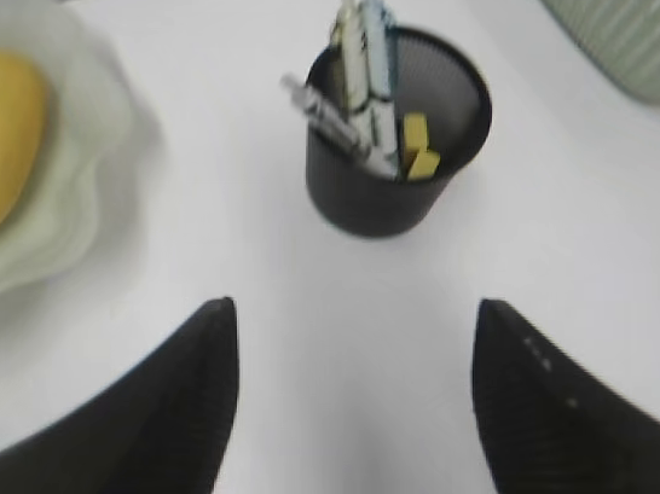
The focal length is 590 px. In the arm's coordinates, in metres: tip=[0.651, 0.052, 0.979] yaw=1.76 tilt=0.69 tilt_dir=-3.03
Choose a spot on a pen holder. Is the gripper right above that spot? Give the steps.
Pen holder: pixel (397, 132)
Where the gripper would land: (322, 361)
Gap right in the picture ≈ 0.038 m
Gap up in the picture ≈ 0.121 m
Picture right, in the arm's axes = (cos(yaw), sin(yaw)) = (cos(1.76), sin(1.76)) = (-0.188, 0.982)
Picture up, in the arm's axes = (-sin(yaw), cos(yaw)) = (-0.982, -0.188)
Move = gap right * picture right + gap up * picture up = 0.038 * (-0.188, 0.982) + 0.121 * (-0.982, -0.188) = (-0.126, 0.015) m
Target = tip + move = (0.651, 0.052) + (-0.126, 0.015) = (0.525, 0.067) m
Distance to move = sqrt((-0.126)^2 + 0.015^2) = 0.127 m
Lined up (within 0.02 m)? 0.127 >= 0.02, so no
